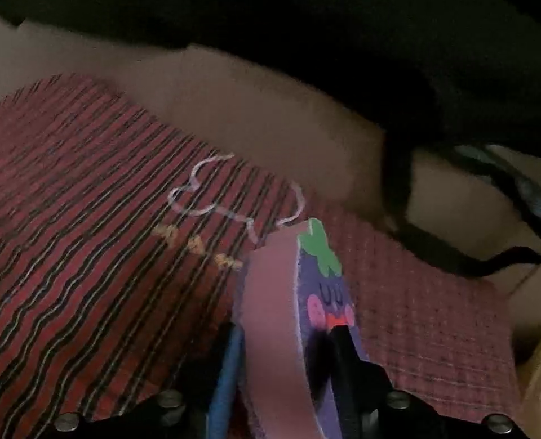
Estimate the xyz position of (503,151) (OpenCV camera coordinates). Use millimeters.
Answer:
(212, -66, 262)

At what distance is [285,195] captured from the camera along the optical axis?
12.66 inches

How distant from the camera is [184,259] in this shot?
22.7 cm

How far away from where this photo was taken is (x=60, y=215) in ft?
0.707

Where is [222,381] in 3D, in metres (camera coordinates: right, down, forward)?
(-0.013, 0.044, 0.086)

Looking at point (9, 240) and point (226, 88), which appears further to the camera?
point (226, 88)

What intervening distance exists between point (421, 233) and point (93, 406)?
1.005ft

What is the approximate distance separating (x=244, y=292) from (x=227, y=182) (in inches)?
7.70

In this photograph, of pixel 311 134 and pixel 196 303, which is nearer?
pixel 196 303

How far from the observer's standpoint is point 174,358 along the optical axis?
171 millimetres

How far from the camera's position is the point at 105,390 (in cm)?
14.2

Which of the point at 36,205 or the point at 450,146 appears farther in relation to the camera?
the point at 450,146

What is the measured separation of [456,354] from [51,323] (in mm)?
287

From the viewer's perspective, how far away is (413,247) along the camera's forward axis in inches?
12.45

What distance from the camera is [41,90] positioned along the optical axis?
298 mm

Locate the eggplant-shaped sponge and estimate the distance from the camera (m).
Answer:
(282, 357), 0.103 m

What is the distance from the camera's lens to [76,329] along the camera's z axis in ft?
0.527

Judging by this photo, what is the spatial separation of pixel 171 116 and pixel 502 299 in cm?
41.5
